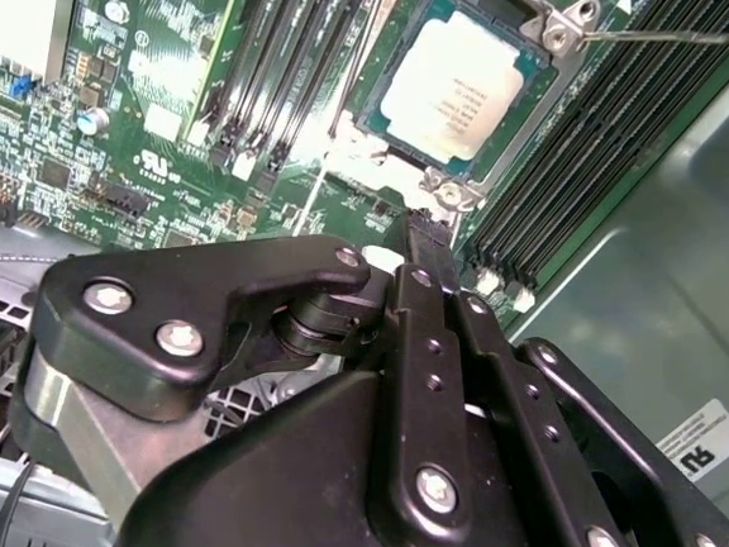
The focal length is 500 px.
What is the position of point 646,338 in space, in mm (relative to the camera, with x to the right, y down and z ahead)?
(100, 23, 174)

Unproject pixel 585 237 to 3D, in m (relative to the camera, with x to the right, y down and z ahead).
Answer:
(0.100, -0.016, 0.223)

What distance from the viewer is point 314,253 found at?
0.111m

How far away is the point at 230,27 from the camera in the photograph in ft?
0.532

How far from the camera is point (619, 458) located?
98 mm

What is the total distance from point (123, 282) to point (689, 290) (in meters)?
0.172

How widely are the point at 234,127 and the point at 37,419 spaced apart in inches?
5.72

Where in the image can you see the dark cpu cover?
(533, 13)

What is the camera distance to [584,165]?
0.204 metres

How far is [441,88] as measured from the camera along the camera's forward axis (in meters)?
0.184

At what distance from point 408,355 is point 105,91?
0.590ft

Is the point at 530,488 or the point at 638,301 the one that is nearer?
the point at 530,488

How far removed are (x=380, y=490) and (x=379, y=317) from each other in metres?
0.056

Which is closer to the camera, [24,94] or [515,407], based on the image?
[515,407]

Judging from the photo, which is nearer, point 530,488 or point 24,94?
point 530,488

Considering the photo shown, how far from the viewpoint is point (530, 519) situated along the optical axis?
73 mm

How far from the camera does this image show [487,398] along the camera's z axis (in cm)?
9.7

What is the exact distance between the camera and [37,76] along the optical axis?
19.1 centimetres
